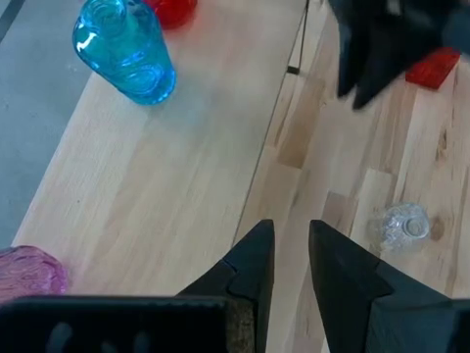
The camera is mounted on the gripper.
Would a person carrying the round teal-blue vase @ (119, 45) over to the pink vase @ (20, 271) have to move it toward the right or the left side of the photo?
=> left
Which vertical direction in image space increases the gripper's clearance from the pink vase @ (20, 271)?
=> up
Which vertical direction in image space decreases the gripper's distance from the round teal-blue vase @ (119, 45)?
=> up
